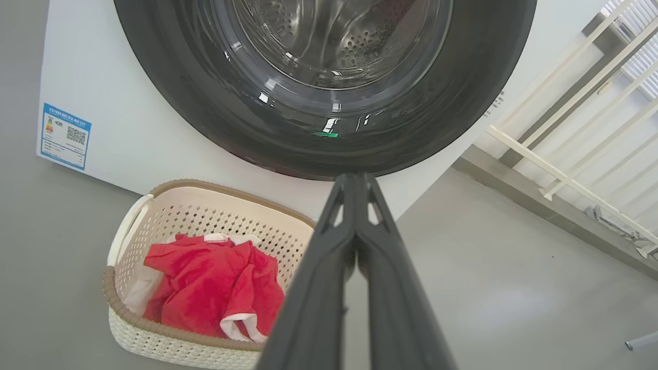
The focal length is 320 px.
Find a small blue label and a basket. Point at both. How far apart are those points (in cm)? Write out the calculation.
Small blue label: pixel (66, 129), depth ≈ 46.8 cm
Basket: pixel (191, 207), depth ≈ 51.2 cm
Gap in the image plane ≈ 21.6 cm
Depth gap = 51.2 − 46.8 = 4.4 cm
Straight-line distance = √(gap in the image plane² + depth gap²) = √(21.6² + 4.4²) = 22.0 cm
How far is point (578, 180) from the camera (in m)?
1.948
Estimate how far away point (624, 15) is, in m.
1.417
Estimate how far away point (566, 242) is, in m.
1.759
